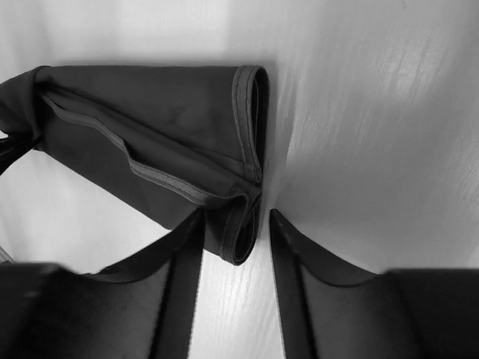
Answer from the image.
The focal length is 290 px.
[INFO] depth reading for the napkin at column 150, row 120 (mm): 167
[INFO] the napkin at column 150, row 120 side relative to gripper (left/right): left
